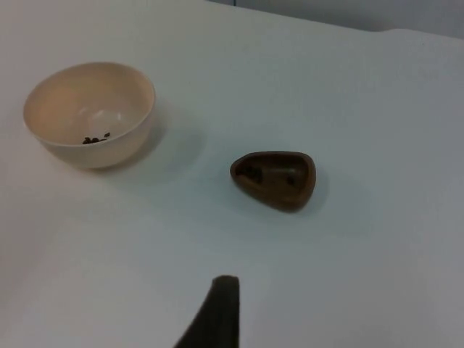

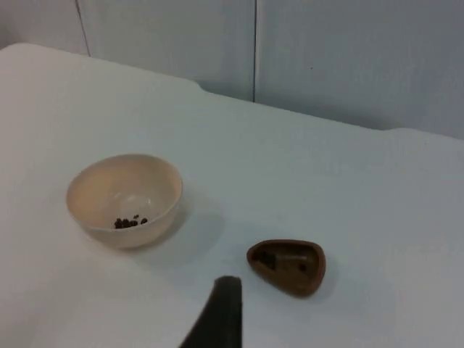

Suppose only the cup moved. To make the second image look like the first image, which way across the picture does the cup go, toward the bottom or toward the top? toward the top
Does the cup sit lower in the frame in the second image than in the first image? yes
